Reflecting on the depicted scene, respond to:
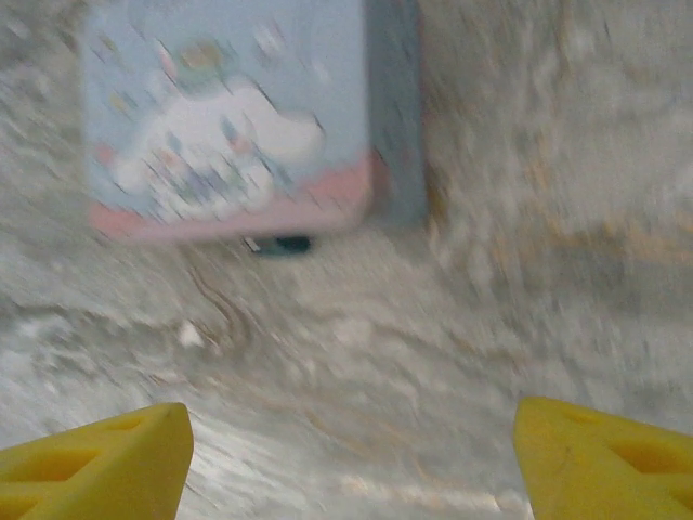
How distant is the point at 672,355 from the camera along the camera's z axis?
0.171 meters

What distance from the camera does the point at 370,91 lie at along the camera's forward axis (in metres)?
0.153

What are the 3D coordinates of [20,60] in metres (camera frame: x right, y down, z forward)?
(-0.317, -0.194, 0.406)

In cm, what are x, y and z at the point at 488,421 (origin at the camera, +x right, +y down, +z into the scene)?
(6.9, 7.9, 20.7)

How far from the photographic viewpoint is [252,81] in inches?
6.91

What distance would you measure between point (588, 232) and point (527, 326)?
5.0 centimetres

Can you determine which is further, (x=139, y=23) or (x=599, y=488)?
(x=139, y=23)

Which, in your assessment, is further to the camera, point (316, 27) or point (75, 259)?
point (75, 259)

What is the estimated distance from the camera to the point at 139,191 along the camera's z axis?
0.697ft

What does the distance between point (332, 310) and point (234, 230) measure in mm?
87

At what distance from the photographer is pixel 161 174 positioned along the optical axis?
0.670ft

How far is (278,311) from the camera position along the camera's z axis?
0.266 meters

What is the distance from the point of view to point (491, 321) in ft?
0.673

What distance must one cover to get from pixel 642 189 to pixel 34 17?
50.9 centimetres

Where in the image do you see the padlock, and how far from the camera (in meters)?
(283,246), 0.231 meters

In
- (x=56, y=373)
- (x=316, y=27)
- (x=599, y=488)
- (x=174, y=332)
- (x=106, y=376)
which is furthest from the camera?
(x=56, y=373)

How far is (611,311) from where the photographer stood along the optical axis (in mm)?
181

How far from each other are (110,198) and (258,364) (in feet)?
0.432
